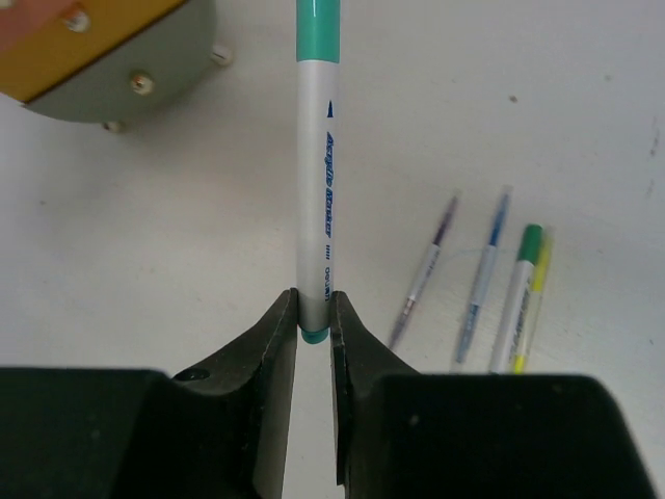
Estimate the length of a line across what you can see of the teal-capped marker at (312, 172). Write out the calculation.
Actual size ≈ 1.2 cm
Opposite edges: (297, 172), (334, 172)
Size in pixels = 334 - 297 = 37 px
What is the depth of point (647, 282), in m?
0.282
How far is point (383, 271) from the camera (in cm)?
34.0
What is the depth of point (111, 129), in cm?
47.2
